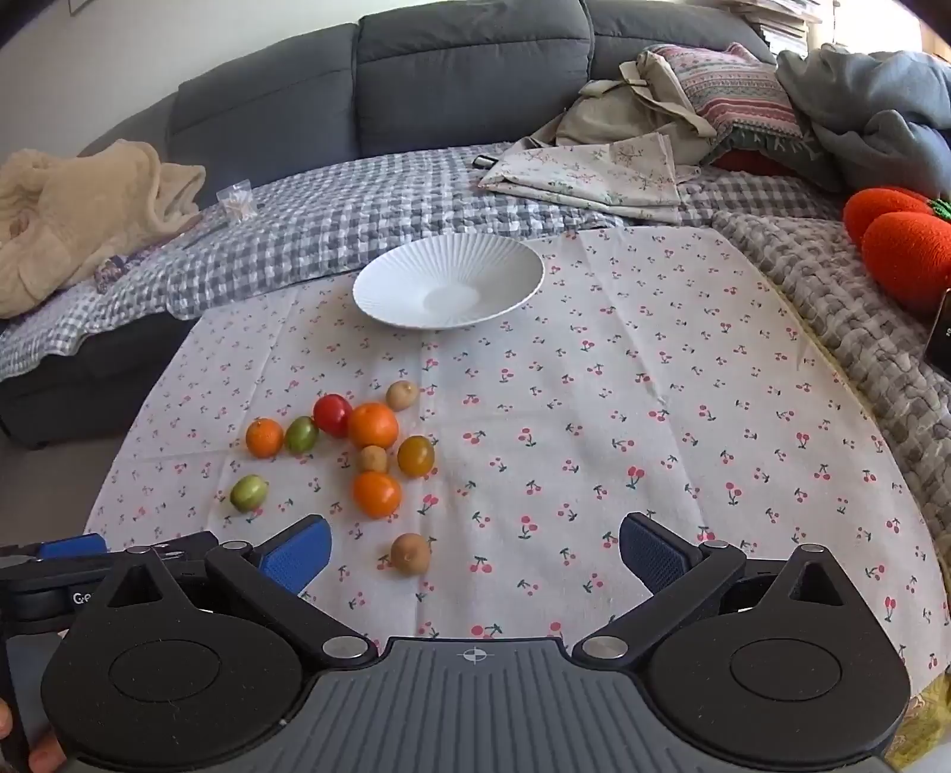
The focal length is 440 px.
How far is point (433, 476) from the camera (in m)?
0.35
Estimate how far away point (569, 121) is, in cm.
77.6
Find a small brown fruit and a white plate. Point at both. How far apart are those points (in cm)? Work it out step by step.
Small brown fruit: at (410, 553), depth ≈ 27.8 cm
White plate: at (380, 291), depth ≈ 49.4 cm
Gap in the image plane ≈ 24.1 cm
Depth gap = 49.4 - 27.8 = 21.6 cm
Straight-line distance = √(gap in the image plane² + depth gap²) = √(24.1² + 21.6²) = 32.4 cm
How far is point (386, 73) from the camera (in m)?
0.86
